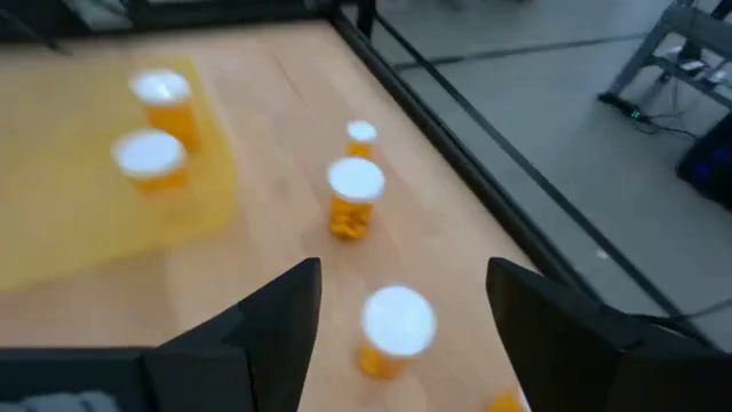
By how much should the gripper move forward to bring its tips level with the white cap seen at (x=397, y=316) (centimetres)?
9.4 centimetres

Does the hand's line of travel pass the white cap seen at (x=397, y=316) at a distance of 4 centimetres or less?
No

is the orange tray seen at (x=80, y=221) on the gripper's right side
No

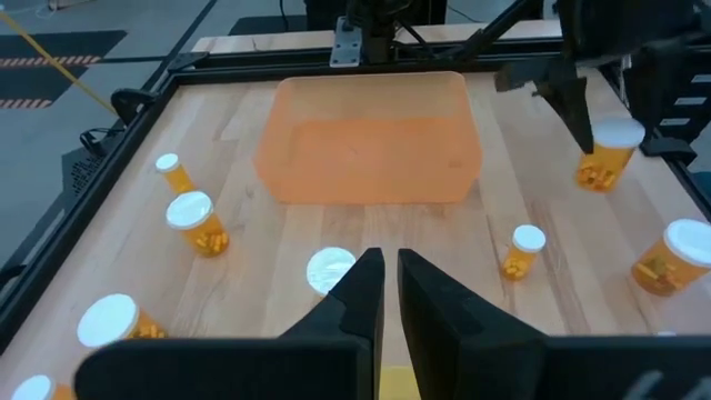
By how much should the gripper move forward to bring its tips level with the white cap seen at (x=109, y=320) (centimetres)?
14.3 centimetres

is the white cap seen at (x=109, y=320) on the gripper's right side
No

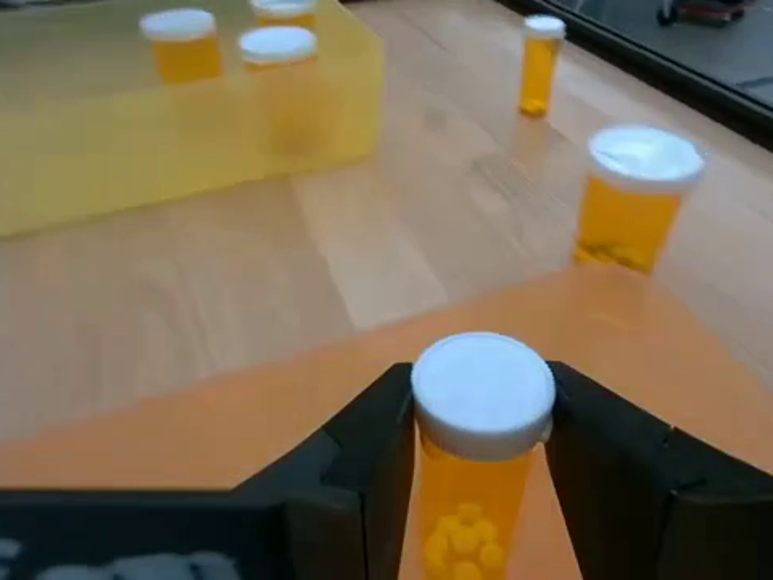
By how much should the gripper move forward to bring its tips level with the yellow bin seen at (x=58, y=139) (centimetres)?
17.1 centimetres

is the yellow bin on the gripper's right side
No

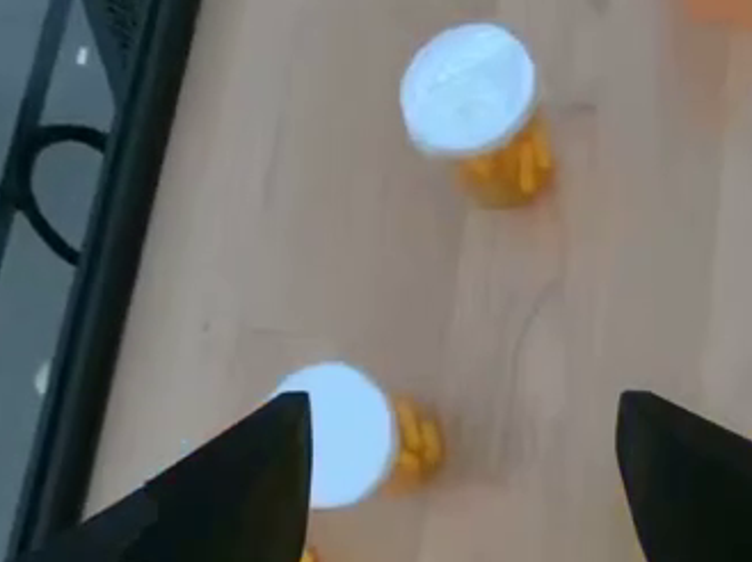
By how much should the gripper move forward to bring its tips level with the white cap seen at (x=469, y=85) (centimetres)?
14.9 centimetres

